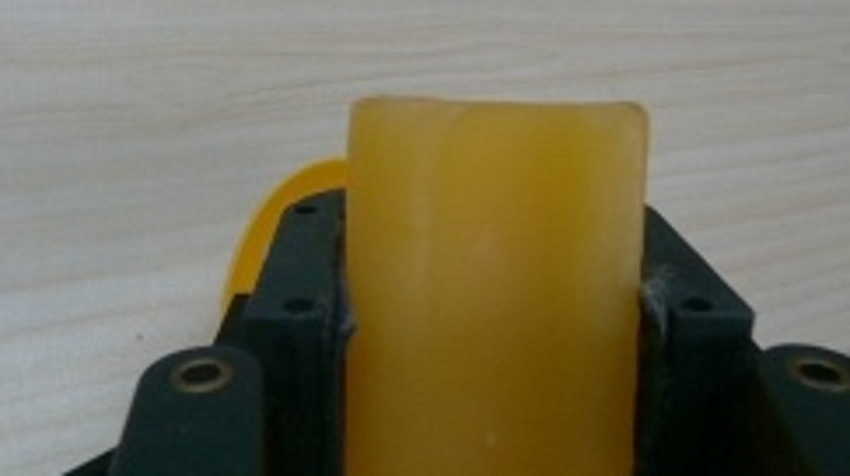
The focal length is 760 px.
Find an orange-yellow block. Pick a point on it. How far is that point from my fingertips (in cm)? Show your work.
Where the fingertips would meet: at (467, 246), depth ≈ 11.4 cm
Orange-yellow block: at (498, 187), depth ≈ 7.3 cm
Ahead = object depth - fingertip depth = 7.3 - 11.4 = -4.1 cm
Right of the fingertips ≈ 0.0 cm
Down from the fingertips ≈ -0.8 cm
Total distance = √(ahead² + right² + down²) = √((-4.1)² + 0.0² + (-0.8)²) = 4.2 cm
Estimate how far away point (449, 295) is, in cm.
7.5
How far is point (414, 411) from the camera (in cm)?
7.7
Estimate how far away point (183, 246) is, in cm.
21.8
